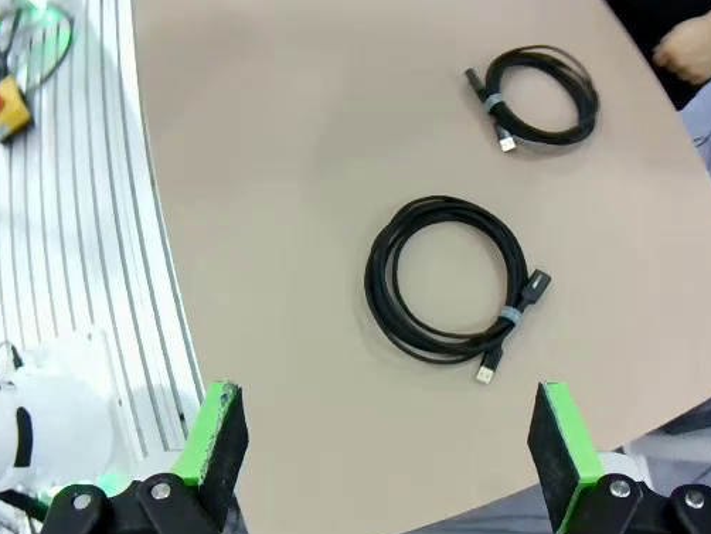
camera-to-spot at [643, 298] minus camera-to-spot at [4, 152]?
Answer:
-220 mm
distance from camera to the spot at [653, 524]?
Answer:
83 mm
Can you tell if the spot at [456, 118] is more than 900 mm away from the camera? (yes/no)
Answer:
no
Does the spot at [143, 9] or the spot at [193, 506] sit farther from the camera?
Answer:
the spot at [143, 9]
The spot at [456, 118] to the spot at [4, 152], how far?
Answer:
694 mm
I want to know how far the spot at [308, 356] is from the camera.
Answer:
447 mm
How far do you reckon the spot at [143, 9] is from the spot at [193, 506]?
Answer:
662 mm
